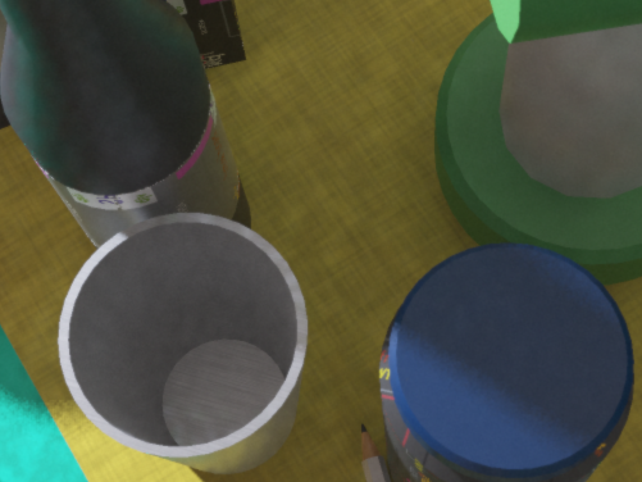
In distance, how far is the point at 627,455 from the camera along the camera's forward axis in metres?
0.493

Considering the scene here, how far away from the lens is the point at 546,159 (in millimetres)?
469

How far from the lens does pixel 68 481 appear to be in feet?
1.651

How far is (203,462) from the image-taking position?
42.5 centimetres

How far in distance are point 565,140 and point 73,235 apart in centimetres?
19.7

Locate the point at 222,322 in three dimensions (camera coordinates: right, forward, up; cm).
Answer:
(-3.6, 49.5, -3.0)

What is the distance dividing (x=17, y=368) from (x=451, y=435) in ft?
0.722

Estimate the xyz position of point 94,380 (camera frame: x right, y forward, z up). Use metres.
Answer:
(-0.071, 0.426, -0.044)

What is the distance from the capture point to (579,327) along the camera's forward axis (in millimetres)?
364

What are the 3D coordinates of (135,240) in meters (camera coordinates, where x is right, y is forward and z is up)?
(-0.058, 0.422, 0.000)

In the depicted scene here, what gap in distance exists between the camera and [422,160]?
533mm

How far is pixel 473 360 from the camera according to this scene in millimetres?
363

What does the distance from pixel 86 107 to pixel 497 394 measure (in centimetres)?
13.4

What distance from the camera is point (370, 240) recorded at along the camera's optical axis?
0.524 metres

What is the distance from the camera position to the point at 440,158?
505 mm
